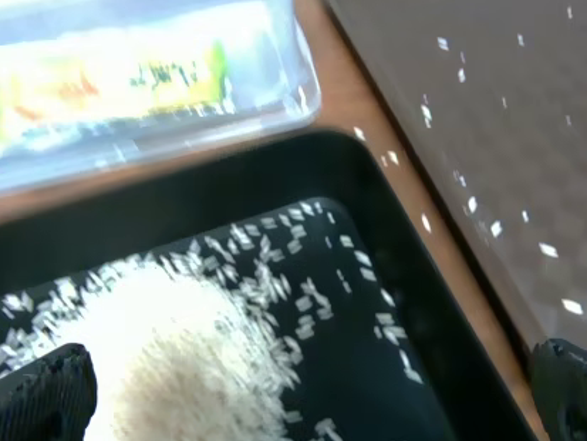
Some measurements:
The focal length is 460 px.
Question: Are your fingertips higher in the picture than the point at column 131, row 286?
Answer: No

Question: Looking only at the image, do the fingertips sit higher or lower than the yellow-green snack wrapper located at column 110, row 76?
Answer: Lower

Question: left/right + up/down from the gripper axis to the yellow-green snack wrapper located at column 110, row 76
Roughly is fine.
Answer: Left by 11 cm, up by 2 cm

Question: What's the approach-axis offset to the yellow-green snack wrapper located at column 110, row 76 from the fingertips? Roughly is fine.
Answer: About 19 cm

